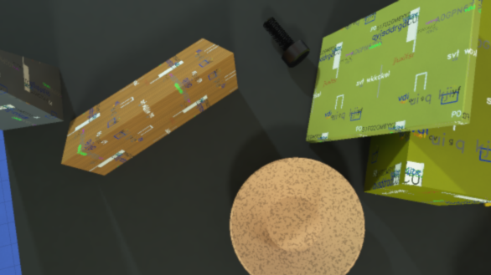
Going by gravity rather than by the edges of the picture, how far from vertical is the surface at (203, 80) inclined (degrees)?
0

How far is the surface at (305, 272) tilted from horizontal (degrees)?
43

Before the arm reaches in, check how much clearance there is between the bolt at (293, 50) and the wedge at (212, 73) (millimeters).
36

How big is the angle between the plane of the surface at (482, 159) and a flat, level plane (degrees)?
0

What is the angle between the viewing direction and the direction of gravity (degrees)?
11

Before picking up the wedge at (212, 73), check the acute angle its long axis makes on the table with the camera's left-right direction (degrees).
34

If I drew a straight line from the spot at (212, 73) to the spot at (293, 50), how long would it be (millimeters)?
69

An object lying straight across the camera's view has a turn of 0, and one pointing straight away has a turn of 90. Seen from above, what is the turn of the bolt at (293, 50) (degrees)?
52

